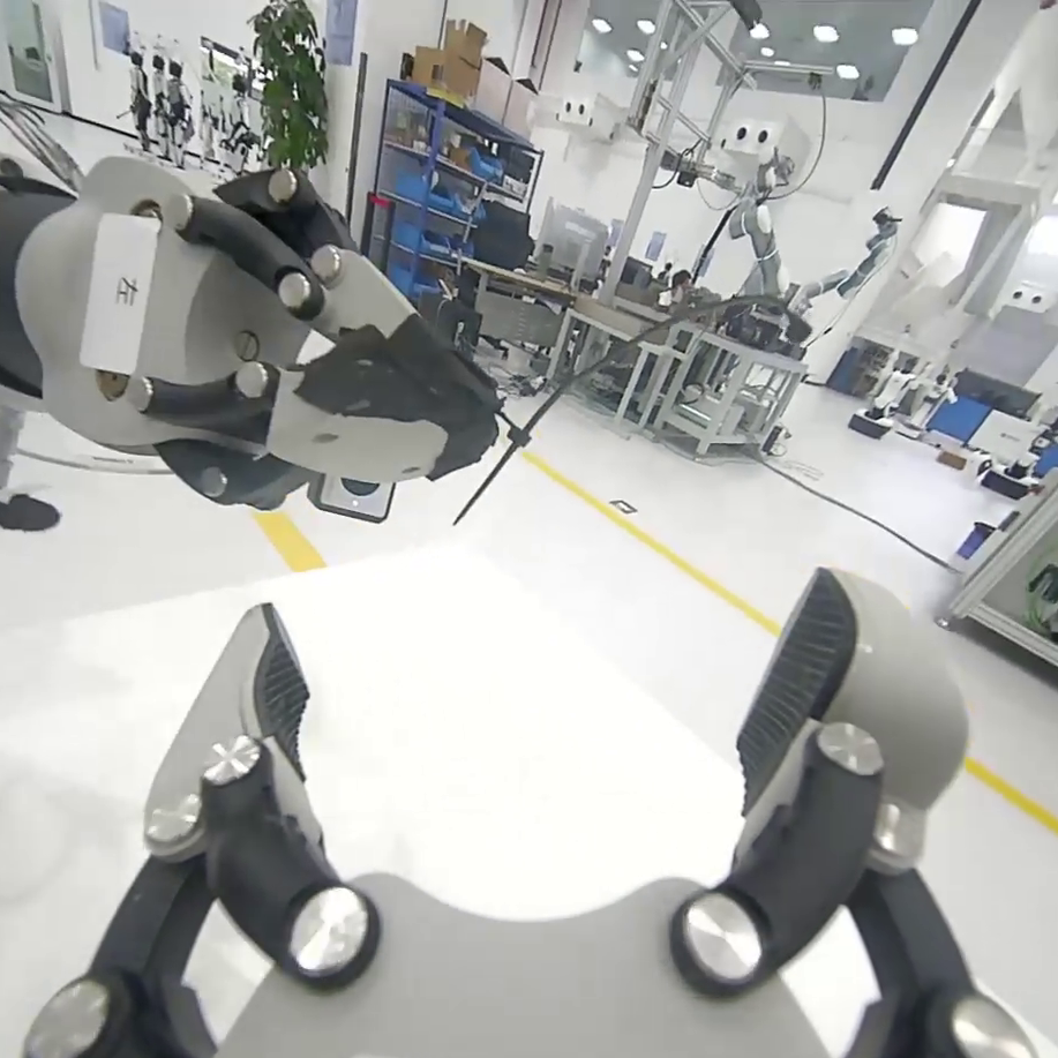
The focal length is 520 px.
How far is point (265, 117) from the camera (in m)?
4.272
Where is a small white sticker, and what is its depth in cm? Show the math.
Pixel: (124, 255)
Edge pixels: (107, 371), (130, 216)
Size in pixels = sqrt((130 - 107)^2 + (371 - 216)^2) = 157 px
Physical size: about 3.9 cm
Distance from the camera = focal length * physical size / size in pixels = 520 * 3.9 / 157 = 12.9 cm
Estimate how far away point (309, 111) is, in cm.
425.5
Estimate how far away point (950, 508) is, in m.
4.348
